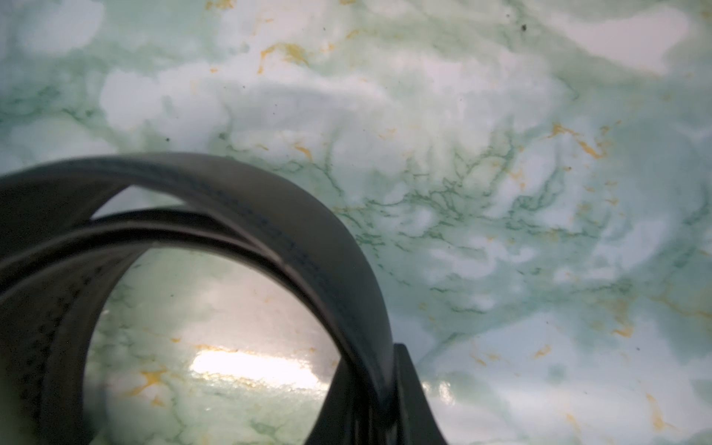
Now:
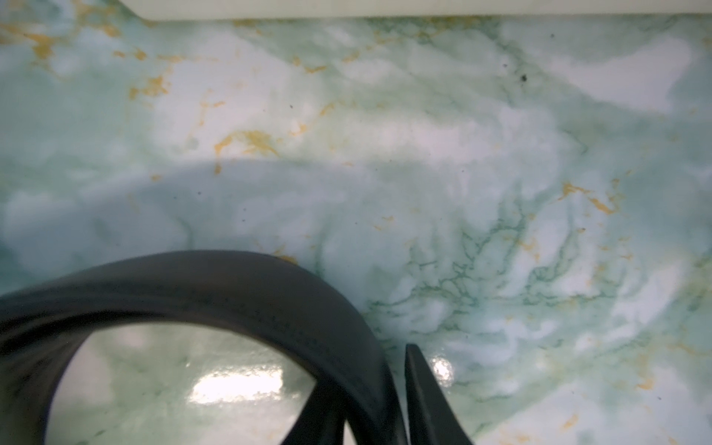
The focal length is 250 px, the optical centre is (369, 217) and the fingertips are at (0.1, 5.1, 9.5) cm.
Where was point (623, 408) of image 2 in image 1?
[597, 351]
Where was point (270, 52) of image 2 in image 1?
out of view
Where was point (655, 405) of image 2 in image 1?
[632, 355]
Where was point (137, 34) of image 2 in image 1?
out of view
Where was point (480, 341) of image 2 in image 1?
[461, 254]
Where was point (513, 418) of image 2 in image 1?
[485, 334]
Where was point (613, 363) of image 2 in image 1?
[591, 302]
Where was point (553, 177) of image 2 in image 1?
[544, 116]
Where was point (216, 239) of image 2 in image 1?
[250, 125]
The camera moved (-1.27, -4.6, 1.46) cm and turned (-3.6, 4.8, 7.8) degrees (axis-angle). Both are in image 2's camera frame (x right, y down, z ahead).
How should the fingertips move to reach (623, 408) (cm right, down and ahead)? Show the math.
Match in image 1: (597, 351)
Lens distortion: small
Corrected for the turn = (597, 351) rotated by (3.6, -4.8, -7.8) degrees = (569, 296)
Shift in y = 296 − 408 = -112 px
Pixels from centre = 296 − 217 = 79 px
Depth = (focal length × move down − pixels from centre × move ahead) ÷ shift = (250 × (-4.6) − 79 × 1.46) ÷ (-112) = (-1150 − 115.34) ÷ (-112) = -1265.34 ÷ (-112) = 11.3 cm
Right of the camera ≈ 11.5 cm
Down from the camera ≈ 8.2 cm
Offset = (right, down, depth) − fingertips = (11.5, 8.2, 11.3) − (0.1, 5.1, 9.5) = (11.4, 3.1, 1.8) cm
If I closed now, would that point be between the fingertips? no
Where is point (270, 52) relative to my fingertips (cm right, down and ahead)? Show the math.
Match in image 1: out of view, so can't triangulate
Estimated depth ≈ 9.3 cm
Right of the camera ≈ -3.7 cm
Down from the camera ≈ -5.7 cm
Offset = (right, down, depth) − fingertips = (-3.7, -5.7, 9.3) − (0.1, 5.1, 9.5) = (-3.8, -10.8, -0.2) cm
If I closed now, would that point be between the fingertips? no
